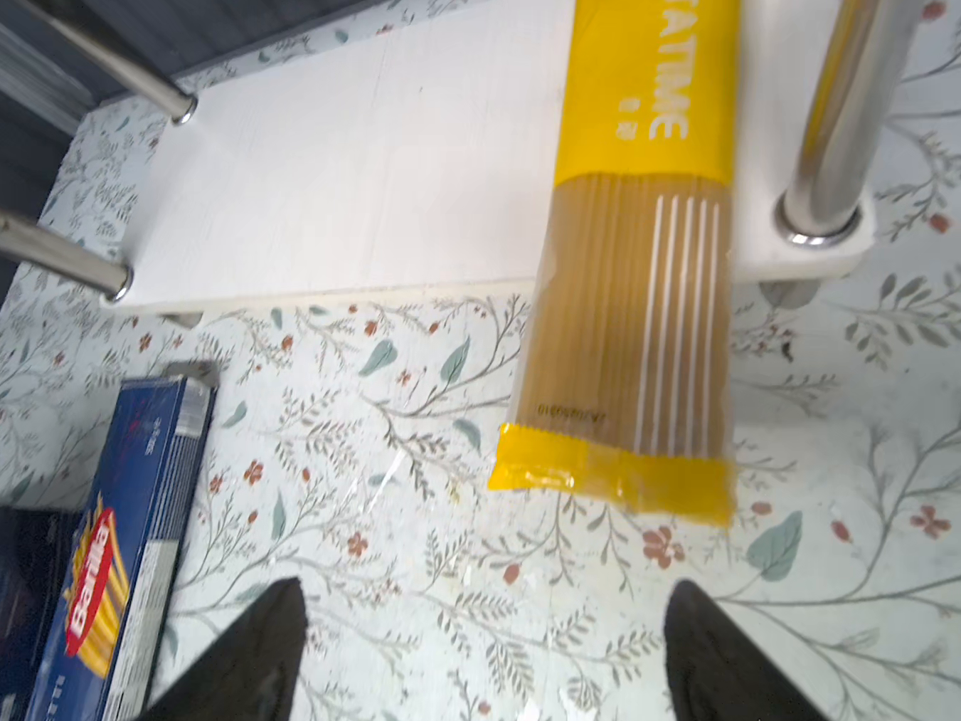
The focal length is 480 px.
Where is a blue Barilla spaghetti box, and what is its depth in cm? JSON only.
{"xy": [89, 699], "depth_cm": 29.3}
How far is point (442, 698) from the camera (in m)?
0.25
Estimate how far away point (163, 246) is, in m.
0.37
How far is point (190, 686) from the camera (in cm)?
6.6
